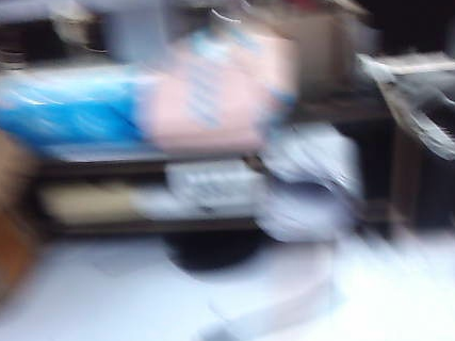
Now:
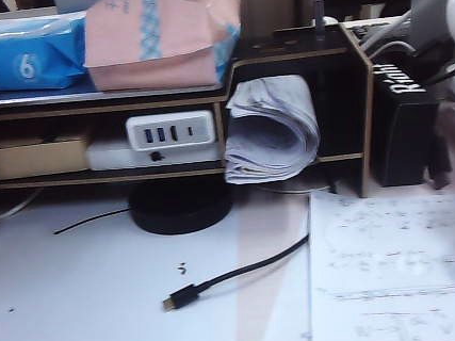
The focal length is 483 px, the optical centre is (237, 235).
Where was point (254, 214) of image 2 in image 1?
[290, 262]
